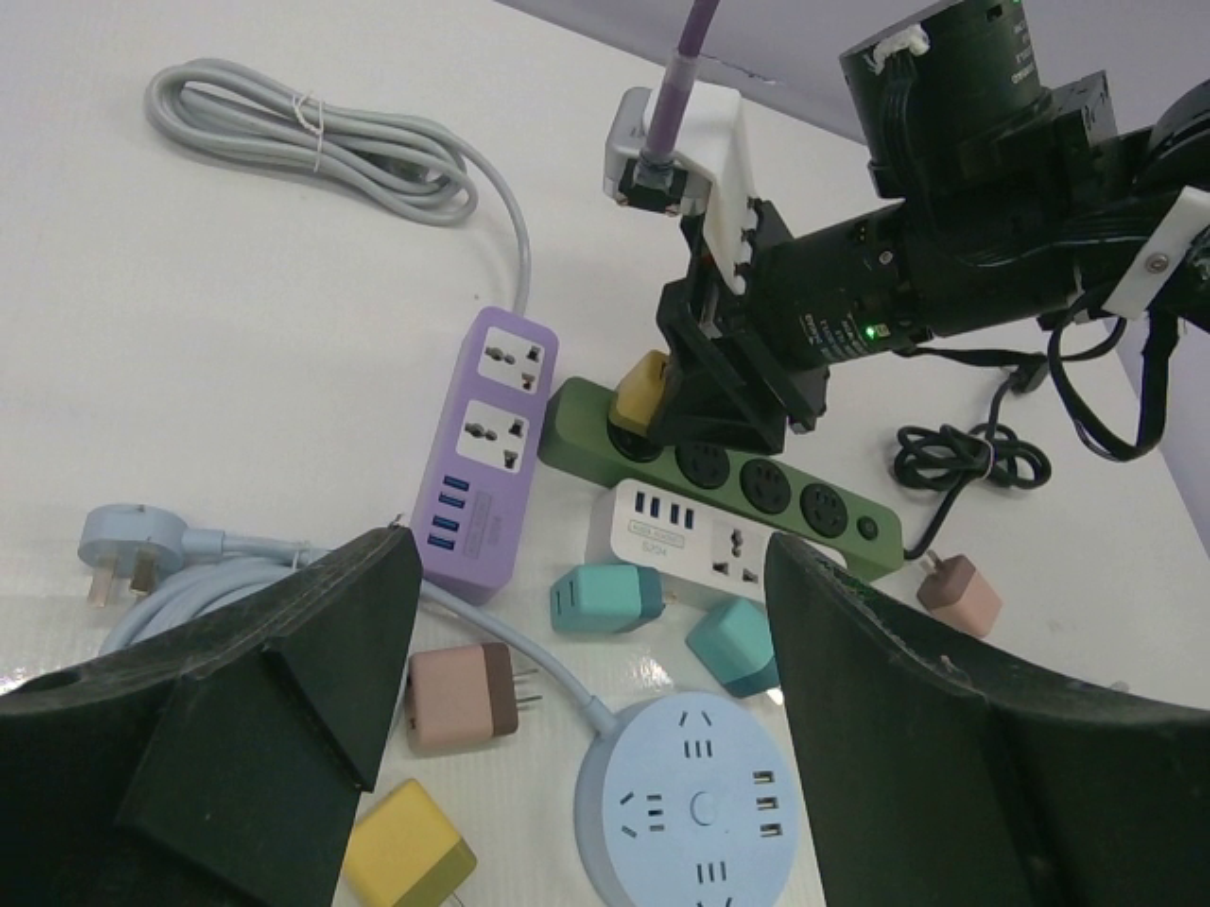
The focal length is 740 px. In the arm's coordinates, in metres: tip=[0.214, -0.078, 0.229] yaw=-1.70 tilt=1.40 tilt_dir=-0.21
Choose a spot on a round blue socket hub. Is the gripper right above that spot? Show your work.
Round blue socket hub: pixel (687, 794)
Going straight down, the gripper lands at: (380, 706)
Gap right in the picture ≈ 0.140 m
Gap up in the picture ≈ -0.031 m
Picture right, in the arm's axes = (cos(yaw), sin(yaw)) = (cos(-1.70), sin(-1.70)) = (-0.129, -0.992)
Picture up, in the arm's axes = (-sin(yaw), cos(yaw)) = (0.992, -0.129)
Move = gap right · picture right + gap up · picture up = 0.140 · (-0.129, -0.992) + (-0.031) · (0.992, -0.129) = (-0.049, -0.135) m
Target = tip + move = (0.214, -0.078) + (-0.049, -0.135) = (0.165, -0.213) m
Distance to move = √((-0.049)² + (-0.135)²) = 0.144 m
Lined up (within 0.02 m)? 0.144 ≥ 0.02, so no
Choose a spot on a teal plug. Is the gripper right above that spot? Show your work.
Teal plug: pixel (732, 641)
Going straight down, the gripper lands at: (380, 706)
Gap right in the picture ≈ 0.167 m
Gap up in the picture ≈ 0.043 m
Picture right, in the arm's axes = (cos(yaw), sin(yaw)) = (cos(-1.70), sin(-1.70)) = (-0.129, -0.992)
Picture up, in the arm's axes = (-sin(yaw), cos(yaw)) = (0.992, -0.129)
Move = gap right · picture right + gap up · picture up = 0.167 · (-0.129, -0.992) + 0.043 · (0.992, -0.129) = (0.021, -0.171) m
Target = tip + move = (0.214, -0.078) + (0.021, -0.171) = (0.235, -0.249) m
Distance to move = √(0.021² + (-0.171)²) = 0.172 m
Lined up (within 0.02 m)? 0.172 ≥ 0.02, so no
